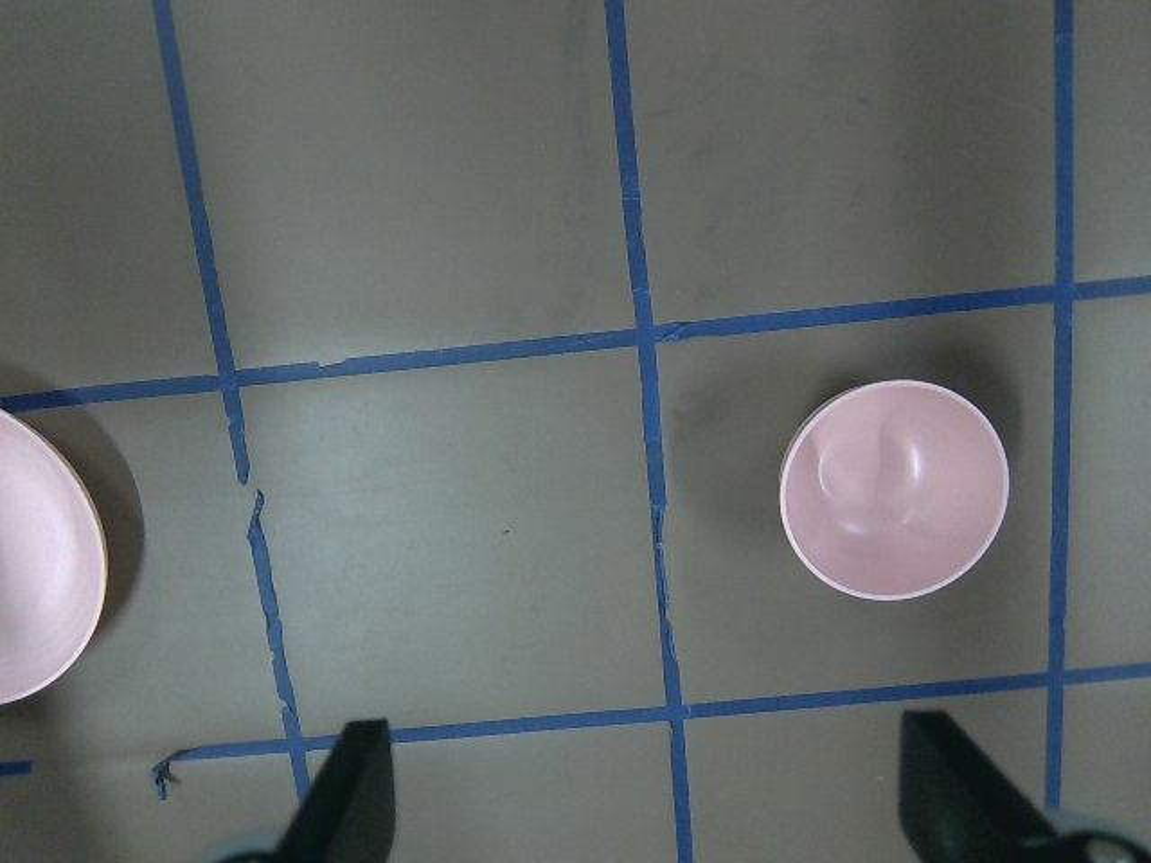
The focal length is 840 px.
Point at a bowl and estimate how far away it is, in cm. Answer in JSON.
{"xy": [892, 480], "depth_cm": 48.7}
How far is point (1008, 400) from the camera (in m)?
0.482
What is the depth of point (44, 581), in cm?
50.9
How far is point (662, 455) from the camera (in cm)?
49.2
